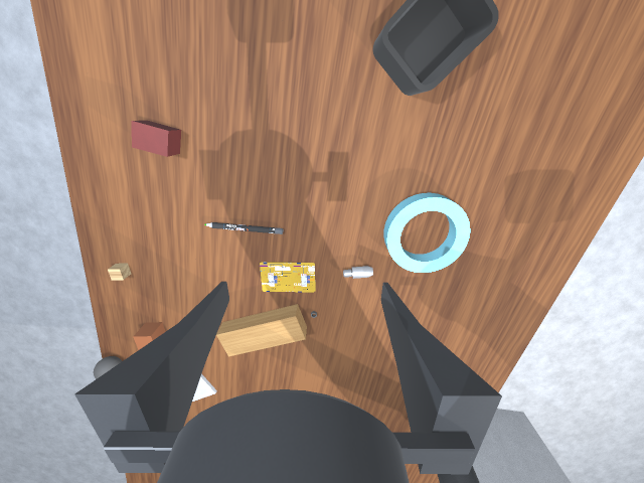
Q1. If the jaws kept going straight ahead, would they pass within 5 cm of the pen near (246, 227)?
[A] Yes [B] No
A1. [B]

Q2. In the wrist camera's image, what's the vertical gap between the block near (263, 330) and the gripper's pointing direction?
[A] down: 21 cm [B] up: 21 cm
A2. [A]

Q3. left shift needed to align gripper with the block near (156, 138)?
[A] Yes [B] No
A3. [A]

